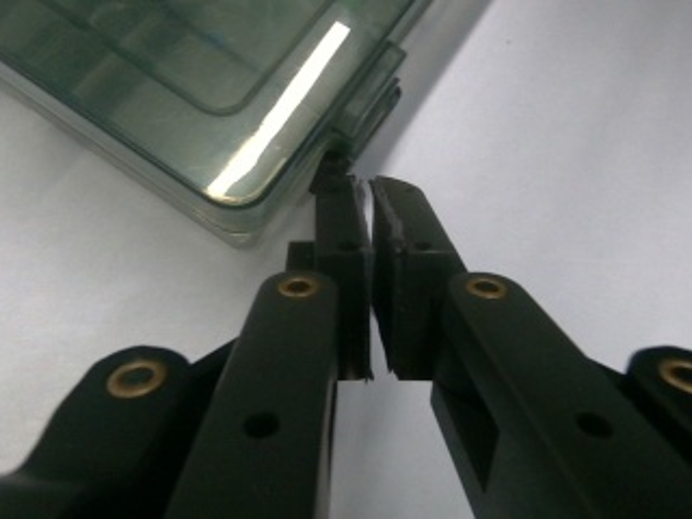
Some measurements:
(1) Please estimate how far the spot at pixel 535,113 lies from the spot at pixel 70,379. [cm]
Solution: 15.4 centimetres.
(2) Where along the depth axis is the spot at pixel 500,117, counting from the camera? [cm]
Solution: 15.0 centimetres.
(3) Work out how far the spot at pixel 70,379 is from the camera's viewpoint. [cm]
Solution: 11.0 centimetres.
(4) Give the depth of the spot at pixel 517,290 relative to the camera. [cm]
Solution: 7.9 centimetres.
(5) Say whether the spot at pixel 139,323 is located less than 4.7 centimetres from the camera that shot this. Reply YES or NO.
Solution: NO.
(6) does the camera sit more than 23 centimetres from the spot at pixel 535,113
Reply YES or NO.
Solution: NO.
